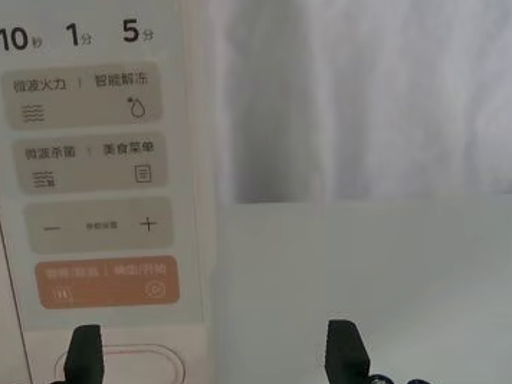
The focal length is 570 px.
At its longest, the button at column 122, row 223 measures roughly 6 centimeters.
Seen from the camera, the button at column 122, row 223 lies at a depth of 23 centimeters.
